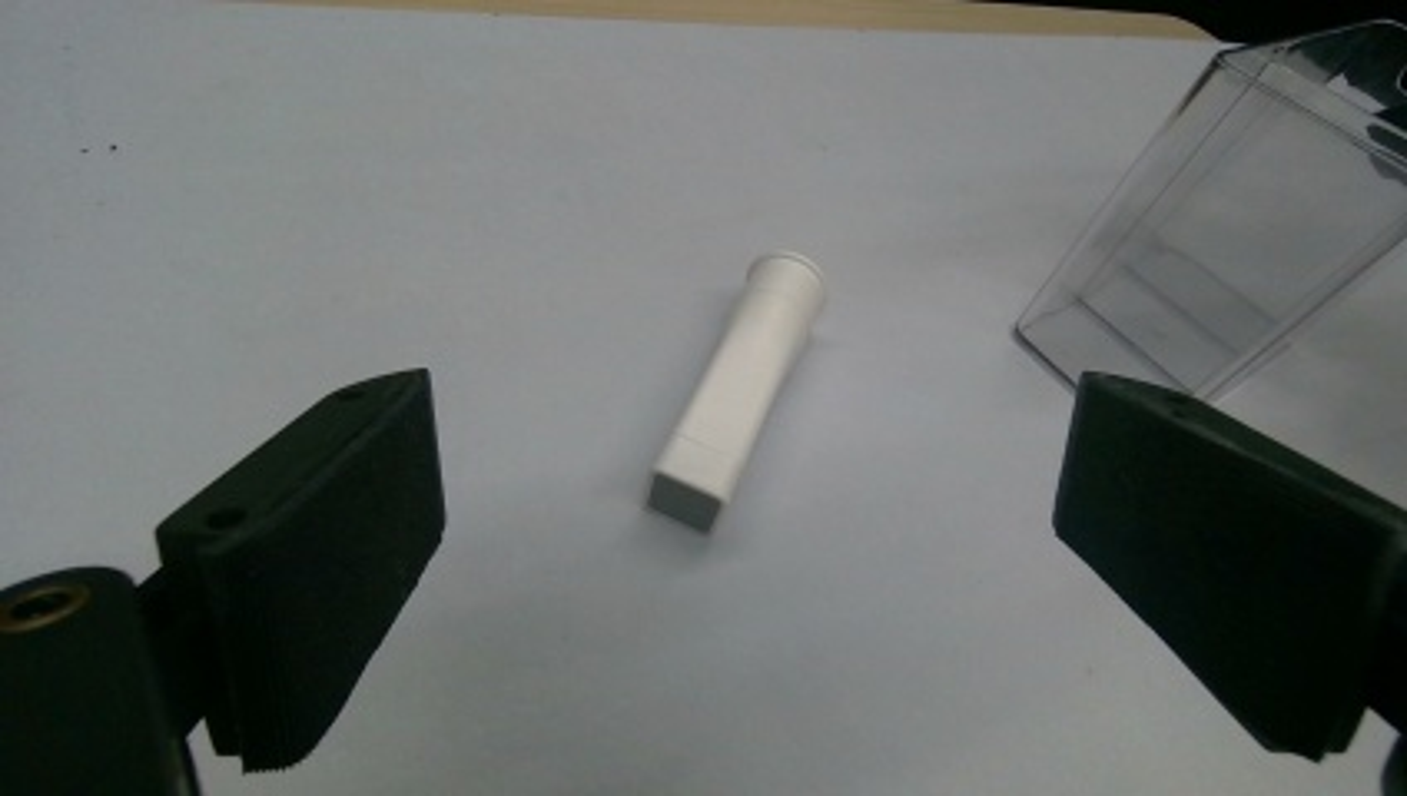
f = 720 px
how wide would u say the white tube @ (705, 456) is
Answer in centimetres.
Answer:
1.9 cm
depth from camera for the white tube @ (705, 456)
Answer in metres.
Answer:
0.175 m
